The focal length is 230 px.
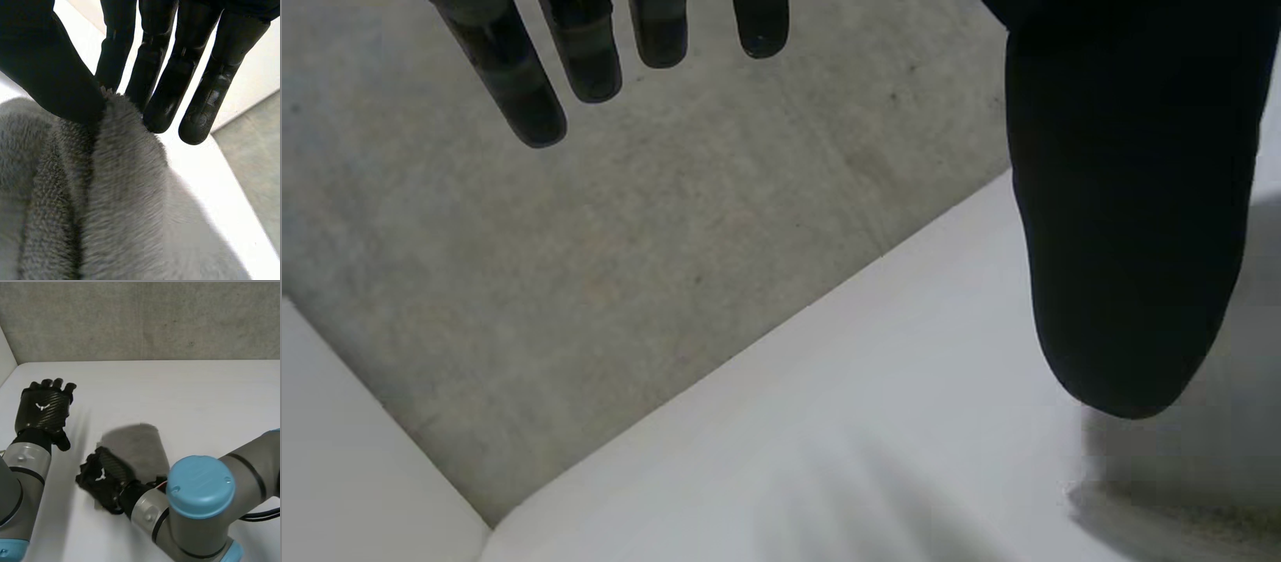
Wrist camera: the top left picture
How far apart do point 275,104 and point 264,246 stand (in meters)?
0.467

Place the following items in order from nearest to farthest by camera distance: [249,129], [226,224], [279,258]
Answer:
[226,224] < [279,258] < [249,129]

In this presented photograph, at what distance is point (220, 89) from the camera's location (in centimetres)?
12.1

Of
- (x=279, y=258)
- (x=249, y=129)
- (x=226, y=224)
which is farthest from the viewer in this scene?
(x=249, y=129)

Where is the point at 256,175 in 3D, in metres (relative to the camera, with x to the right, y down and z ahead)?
(0.354, 0.108, 0.726)

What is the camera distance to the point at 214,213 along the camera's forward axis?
427 mm

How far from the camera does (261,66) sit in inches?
28.14

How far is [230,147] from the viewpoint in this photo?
0.829m

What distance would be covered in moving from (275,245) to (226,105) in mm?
439

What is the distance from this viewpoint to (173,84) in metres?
0.128

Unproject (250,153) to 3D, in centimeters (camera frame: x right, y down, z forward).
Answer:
(35.9, 4.3, 76.9)

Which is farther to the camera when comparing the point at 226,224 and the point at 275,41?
the point at 275,41

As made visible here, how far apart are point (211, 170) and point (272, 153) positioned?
0.264 metres

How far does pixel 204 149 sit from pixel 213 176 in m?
0.108

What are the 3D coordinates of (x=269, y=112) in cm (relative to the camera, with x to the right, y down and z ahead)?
(43.0, -9.2, 79.1)

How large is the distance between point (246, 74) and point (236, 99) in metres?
0.093

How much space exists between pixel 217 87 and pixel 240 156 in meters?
0.734

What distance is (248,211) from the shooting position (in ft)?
2.063

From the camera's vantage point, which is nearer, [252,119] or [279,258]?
[279,258]

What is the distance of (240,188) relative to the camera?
0.722 m

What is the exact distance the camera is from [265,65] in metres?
0.714

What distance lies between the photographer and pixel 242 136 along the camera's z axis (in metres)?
0.818

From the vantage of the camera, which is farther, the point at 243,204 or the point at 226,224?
the point at 243,204
